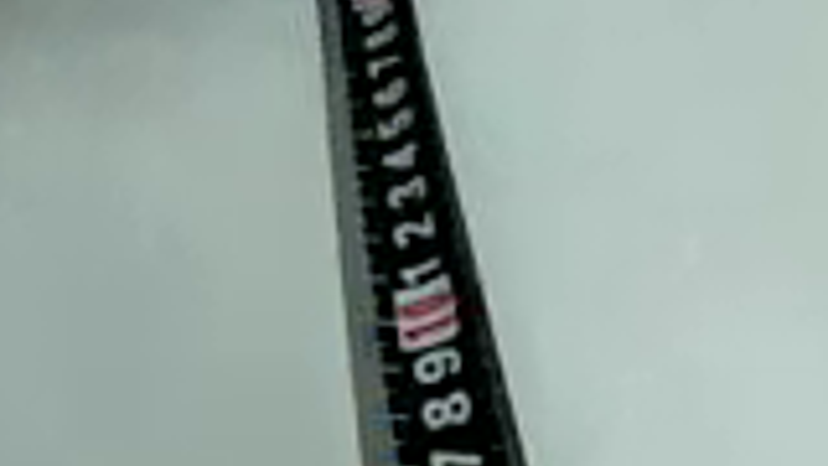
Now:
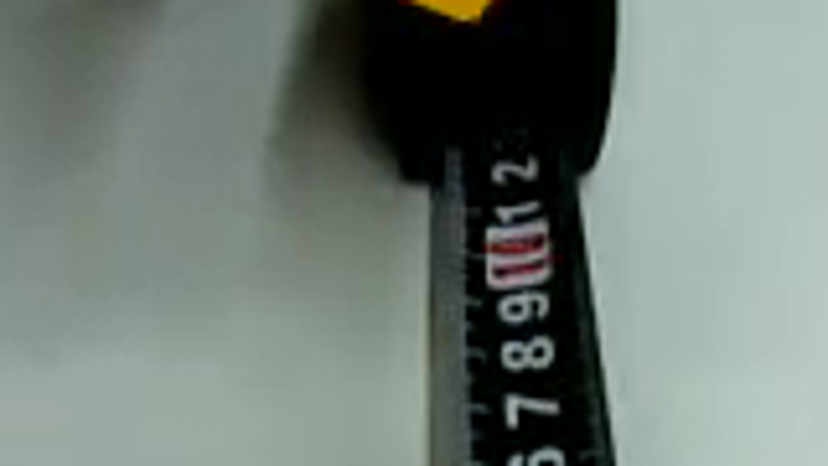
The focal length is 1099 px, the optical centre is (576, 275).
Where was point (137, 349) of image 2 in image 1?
[124, 49]
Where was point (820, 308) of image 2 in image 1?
out of view
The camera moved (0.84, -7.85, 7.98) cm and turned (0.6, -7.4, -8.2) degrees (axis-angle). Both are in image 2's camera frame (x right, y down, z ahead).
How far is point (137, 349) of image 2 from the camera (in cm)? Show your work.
Match in image 1: (124, 49)
Lens distortion: too large to triangulate
Depth by eye ≈ 18.2 cm
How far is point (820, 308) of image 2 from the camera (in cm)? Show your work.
Match in image 1: out of view, so can't triangulate
Depth by eye ≈ 18.5 cm
